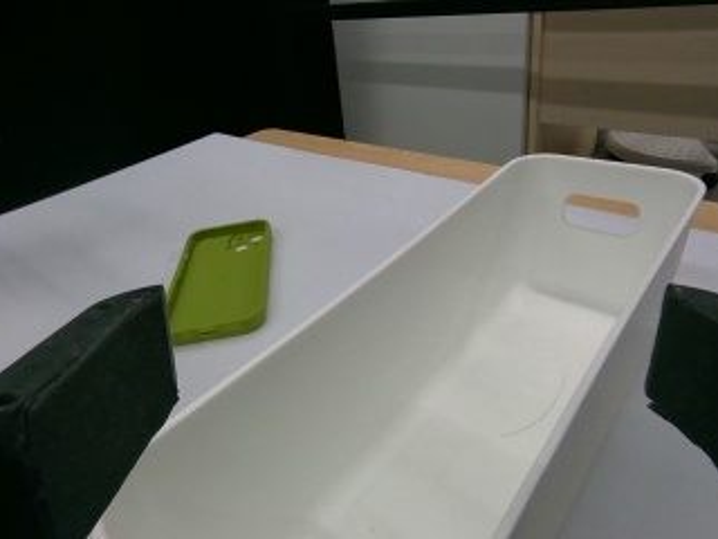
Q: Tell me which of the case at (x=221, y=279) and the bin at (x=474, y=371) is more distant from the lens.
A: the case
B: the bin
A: A: the case
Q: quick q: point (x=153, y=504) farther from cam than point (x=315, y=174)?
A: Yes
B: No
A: B: No
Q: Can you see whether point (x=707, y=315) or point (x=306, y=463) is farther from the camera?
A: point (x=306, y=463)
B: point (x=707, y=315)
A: A: point (x=306, y=463)
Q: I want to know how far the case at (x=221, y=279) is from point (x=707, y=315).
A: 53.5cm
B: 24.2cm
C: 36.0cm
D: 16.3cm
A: C: 36.0cm
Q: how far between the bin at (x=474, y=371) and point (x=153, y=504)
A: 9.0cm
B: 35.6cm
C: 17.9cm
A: C: 17.9cm
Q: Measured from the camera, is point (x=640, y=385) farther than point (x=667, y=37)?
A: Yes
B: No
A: B: No
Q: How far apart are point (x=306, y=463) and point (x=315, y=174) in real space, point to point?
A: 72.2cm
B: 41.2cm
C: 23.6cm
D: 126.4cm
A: B: 41.2cm
